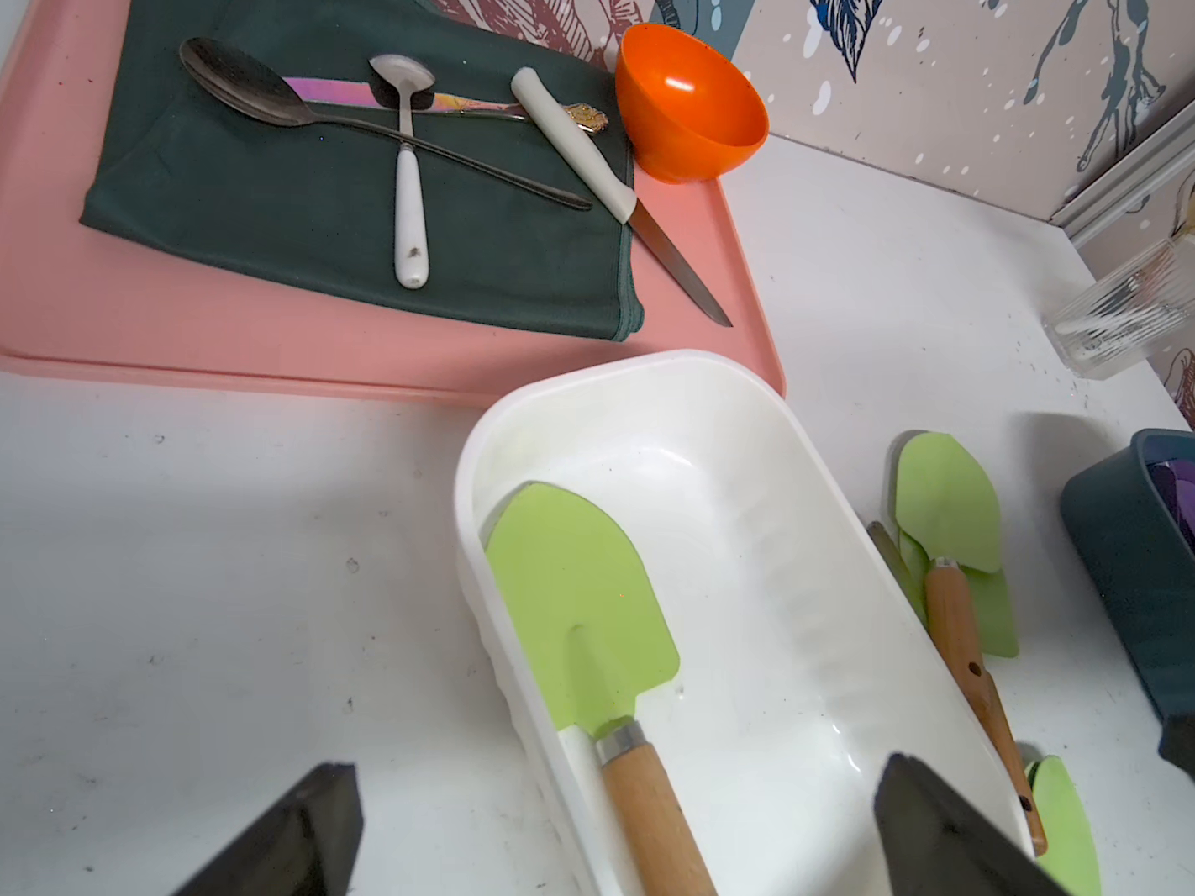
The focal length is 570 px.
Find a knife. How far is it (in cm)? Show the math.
Position in the image: (571, 143)
Edges: (515, 74), (725, 326)
Size in pixels = √((725 − 515)² + (326 − 74)²) = 328 px
Physical size ≈ 20.0 cm
Depth = focal length × physical size / size in pixels = 570 × 20.0 / 328 = 34.8 cm
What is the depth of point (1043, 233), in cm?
70.3
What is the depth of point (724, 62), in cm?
40.9
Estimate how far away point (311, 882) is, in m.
0.081
